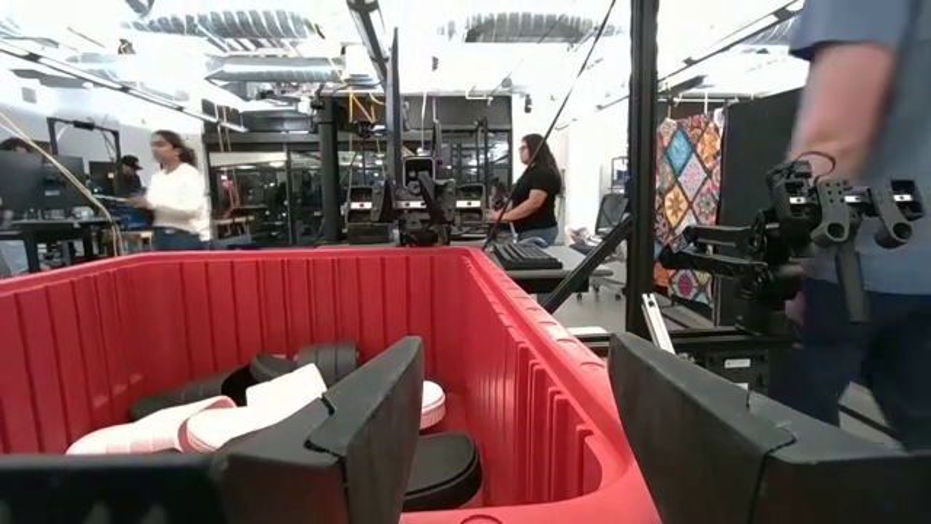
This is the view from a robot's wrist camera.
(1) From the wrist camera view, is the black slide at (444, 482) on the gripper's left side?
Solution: Yes
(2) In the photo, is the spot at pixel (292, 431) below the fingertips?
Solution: Yes
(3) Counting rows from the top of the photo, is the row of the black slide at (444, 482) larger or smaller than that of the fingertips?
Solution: Larger
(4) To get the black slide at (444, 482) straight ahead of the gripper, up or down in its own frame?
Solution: Down
